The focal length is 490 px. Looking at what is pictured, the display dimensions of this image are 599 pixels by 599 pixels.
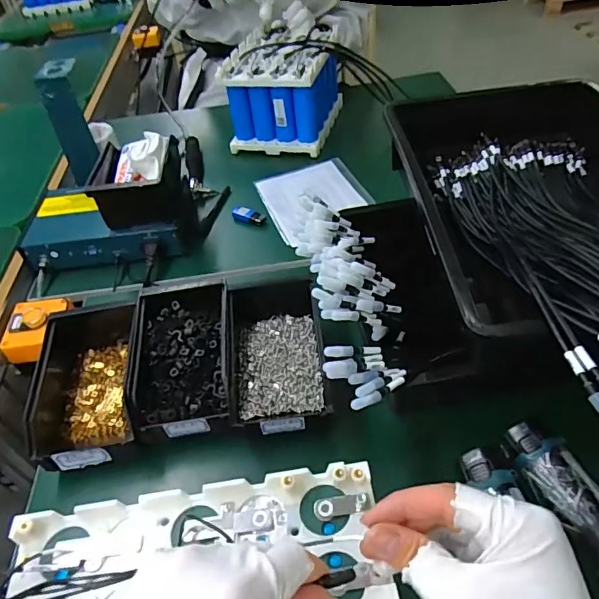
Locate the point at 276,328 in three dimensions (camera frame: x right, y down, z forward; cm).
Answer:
(-2.7, 3.4, 57.7)

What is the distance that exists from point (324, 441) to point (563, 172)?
0.457 meters

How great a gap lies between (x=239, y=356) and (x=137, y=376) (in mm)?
111

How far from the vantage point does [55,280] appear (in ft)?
2.385

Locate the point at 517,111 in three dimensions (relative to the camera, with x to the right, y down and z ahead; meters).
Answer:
(0.358, -0.307, 0.796)

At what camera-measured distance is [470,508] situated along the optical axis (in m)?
0.246

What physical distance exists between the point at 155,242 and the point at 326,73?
0.479 m

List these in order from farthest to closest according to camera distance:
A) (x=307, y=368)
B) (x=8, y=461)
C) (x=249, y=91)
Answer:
(x=249, y=91) → (x=8, y=461) → (x=307, y=368)

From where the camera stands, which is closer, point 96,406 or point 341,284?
point 341,284

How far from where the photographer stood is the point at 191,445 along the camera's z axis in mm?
515

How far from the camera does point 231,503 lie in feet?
1.065

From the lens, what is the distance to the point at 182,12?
3.292 ft

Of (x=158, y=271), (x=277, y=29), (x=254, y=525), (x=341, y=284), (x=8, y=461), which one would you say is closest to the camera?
(x=254, y=525)

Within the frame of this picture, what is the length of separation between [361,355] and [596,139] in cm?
57.4

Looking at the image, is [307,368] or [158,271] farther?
[158,271]

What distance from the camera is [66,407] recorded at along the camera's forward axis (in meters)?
0.551

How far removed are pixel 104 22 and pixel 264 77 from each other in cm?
130.6

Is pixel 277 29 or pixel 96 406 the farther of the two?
pixel 277 29

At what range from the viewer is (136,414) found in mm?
495

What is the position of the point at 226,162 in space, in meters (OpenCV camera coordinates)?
(-0.141, -0.265, 0.944)

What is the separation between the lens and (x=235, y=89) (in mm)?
875

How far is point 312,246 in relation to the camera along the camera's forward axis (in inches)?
21.88

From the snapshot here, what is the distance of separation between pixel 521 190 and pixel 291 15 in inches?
25.14
